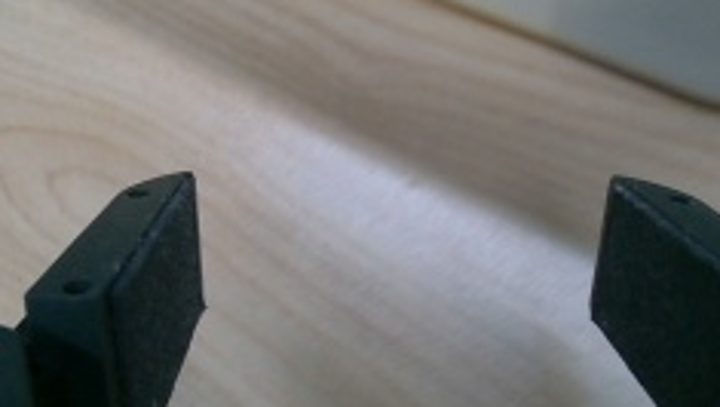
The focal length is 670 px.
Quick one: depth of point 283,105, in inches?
6.0in
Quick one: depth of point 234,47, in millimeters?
161mm
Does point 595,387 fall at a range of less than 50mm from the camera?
no
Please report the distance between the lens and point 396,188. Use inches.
5.5in
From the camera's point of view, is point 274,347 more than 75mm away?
yes
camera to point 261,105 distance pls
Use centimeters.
15.3cm
